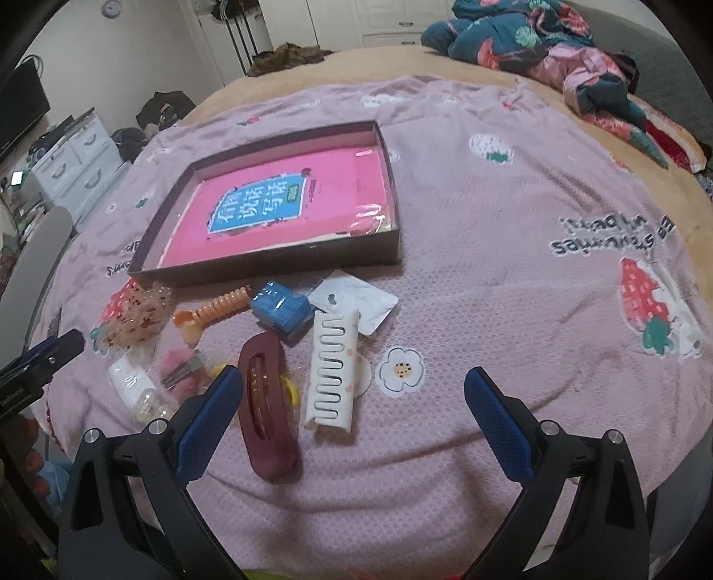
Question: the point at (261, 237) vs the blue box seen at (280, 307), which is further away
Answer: The point at (261, 237)

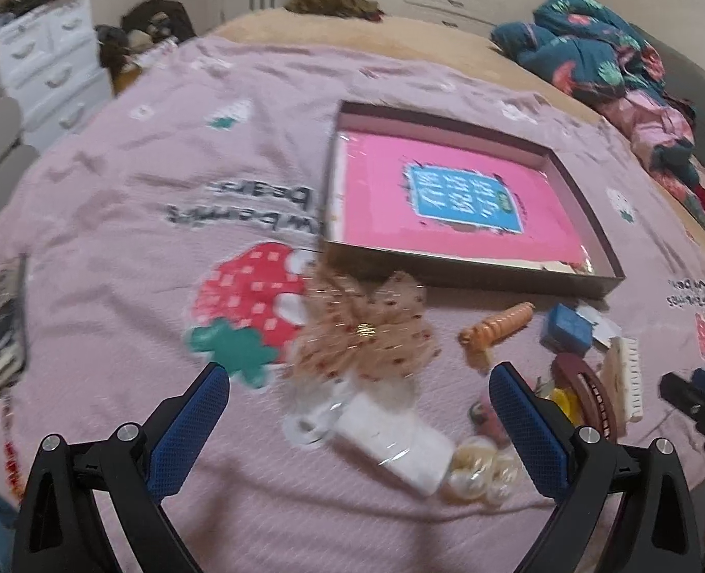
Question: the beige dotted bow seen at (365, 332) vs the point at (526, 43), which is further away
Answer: The point at (526, 43)

